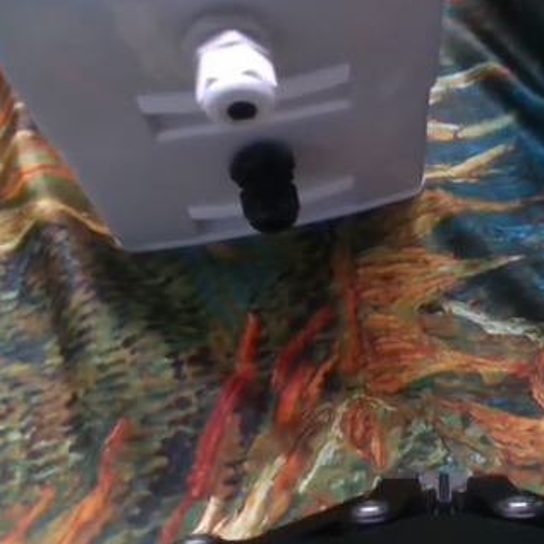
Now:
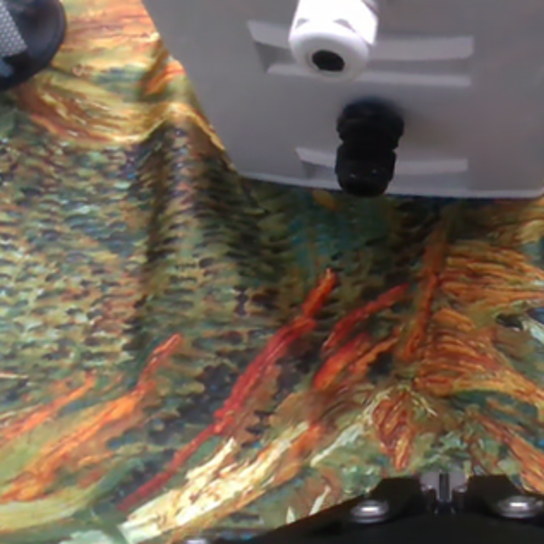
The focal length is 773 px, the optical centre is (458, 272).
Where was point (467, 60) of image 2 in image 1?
[346, 84]
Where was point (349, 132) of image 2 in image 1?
[247, 177]
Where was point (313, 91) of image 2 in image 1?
[203, 148]
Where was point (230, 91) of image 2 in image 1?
[118, 169]
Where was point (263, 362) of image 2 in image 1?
[220, 416]
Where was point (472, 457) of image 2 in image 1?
[441, 435]
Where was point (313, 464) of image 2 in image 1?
[301, 490]
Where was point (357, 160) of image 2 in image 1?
[263, 199]
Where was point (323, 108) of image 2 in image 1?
[213, 162]
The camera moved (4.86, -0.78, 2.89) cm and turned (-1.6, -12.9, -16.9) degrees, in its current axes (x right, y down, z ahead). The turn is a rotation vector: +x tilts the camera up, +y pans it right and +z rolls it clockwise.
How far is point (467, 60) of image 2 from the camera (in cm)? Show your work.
Match in image 1: (346, 84)
Lens distortion: small
Without the rotation = (346, 84) rotated by (1.6, 12.9, 16.9) degrees = (582, 62)
Parallax in x = 582 - 467 = 115 px
Pixels from centre = 582 - 458 = 124 px
Depth = (focal length · move right - pixels from centre · move ahead) / parallax = (773 · 4.86 - 124 · 2.89) / 115 = (3756.78 - 358.36) / 115 = 3398.42 / 115 = 29.6 cm
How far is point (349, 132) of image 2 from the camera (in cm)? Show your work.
Match in image 1: (247, 177)
Lens distortion: small
Without the rotation = (247, 177) rotated by (1.6, 12.9, 16.9) degrees = (462, 128)
Parallax in x = 462 - 349 = 113 px
Pixels from centre = 462 - 458 = 4 px
Depth = (focal length · move right - pixels from centre · move ahead) / parallax = (773 · 4.86 - 4 · 2.89) / 113 = (3756.78 - 11.56) / 113 = 3745.22 / 113 = 33.1 cm
